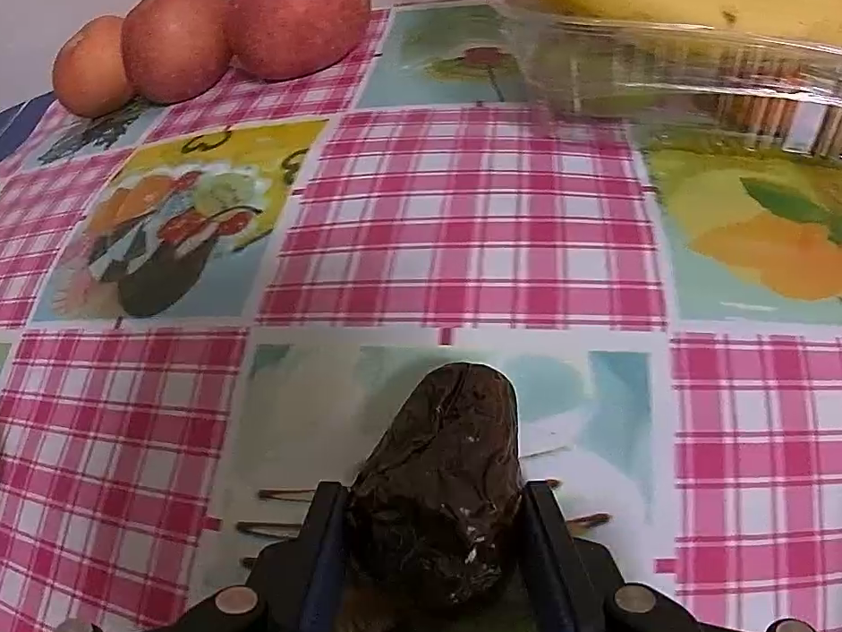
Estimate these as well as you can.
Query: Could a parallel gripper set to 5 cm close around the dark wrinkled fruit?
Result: yes
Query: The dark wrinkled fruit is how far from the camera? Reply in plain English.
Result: The range from the camera to the dark wrinkled fruit is 10 cm.
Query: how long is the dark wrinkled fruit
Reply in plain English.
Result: The longest visible dimension of the dark wrinkled fruit is 5 cm.
